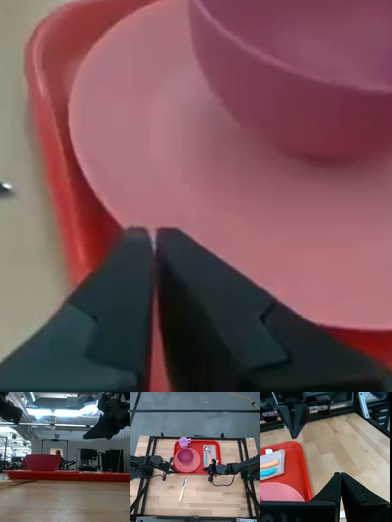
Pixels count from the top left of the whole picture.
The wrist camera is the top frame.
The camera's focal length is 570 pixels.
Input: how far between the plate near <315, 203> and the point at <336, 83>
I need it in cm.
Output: About 8 centimetres.
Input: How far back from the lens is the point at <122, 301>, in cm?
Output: The camera is 8 centimetres from the point at <122, 301>.
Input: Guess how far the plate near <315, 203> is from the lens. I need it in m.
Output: Looks like 0.29 metres.
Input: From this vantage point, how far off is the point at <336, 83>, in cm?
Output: 22 centimetres.
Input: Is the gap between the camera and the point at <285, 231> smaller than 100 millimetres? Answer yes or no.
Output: No.
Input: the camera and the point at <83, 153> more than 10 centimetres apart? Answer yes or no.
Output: Yes.
